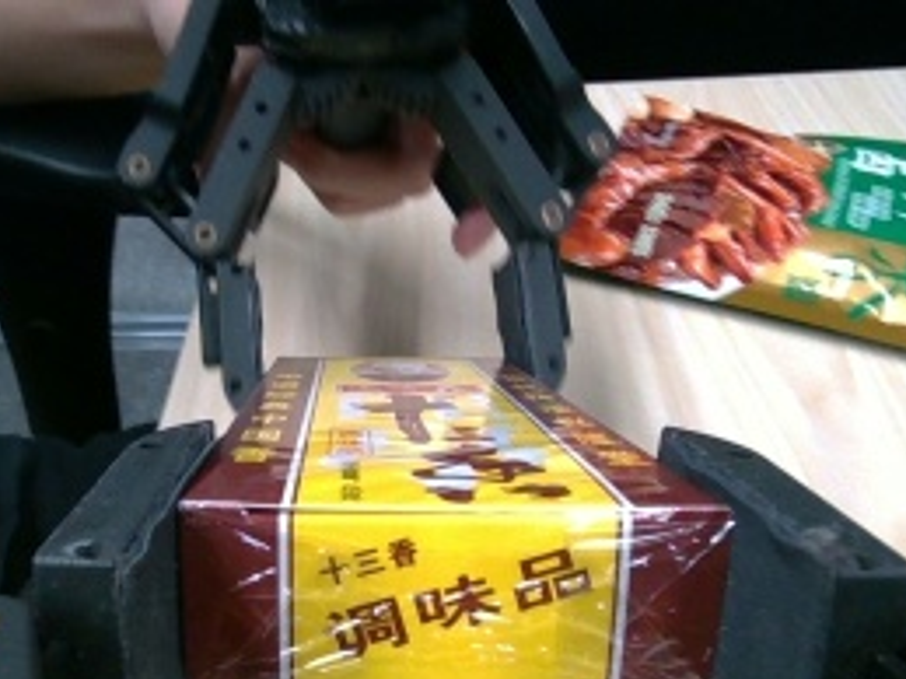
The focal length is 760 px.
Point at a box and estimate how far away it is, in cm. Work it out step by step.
Position in the image: (446, 547)
Opposite edges: (183, 529), (729, 524)
Apparent size = √((729 - 183)² + (529 - 524)²) = 546 px
True size ≈ 5.5 cm
Distance from the camera = focal length × true size / apparent size = 760 × 5.5 / 546 = 7.7 cm
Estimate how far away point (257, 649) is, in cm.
7.7
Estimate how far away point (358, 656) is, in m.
0.077
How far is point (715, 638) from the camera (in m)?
0.079
